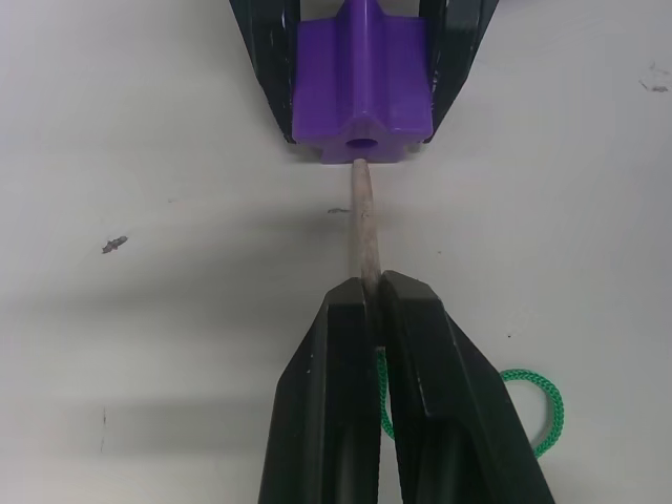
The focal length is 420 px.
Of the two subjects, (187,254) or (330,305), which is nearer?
(330,305)

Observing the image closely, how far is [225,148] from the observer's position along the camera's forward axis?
0.121m

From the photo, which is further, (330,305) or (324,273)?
(324,273)

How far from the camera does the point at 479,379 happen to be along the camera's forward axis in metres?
0.064

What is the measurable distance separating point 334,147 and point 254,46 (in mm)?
30

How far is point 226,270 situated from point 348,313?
50 millimetres

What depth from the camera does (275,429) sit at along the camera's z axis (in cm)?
6.2

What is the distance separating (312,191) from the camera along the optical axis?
118mm

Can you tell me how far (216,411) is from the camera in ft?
0.347

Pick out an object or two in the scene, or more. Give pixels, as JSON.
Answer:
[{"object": "lace", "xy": [557, 412]}]

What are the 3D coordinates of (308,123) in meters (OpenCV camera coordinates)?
(-0.007, -0.030, 0.098)

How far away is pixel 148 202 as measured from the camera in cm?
11.8

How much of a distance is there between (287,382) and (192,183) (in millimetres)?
73

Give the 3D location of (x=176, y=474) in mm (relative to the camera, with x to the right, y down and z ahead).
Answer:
(-41, 57, 105)

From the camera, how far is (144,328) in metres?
0.112

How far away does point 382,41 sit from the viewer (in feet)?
0.318

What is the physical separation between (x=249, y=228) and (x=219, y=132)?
0.100ft
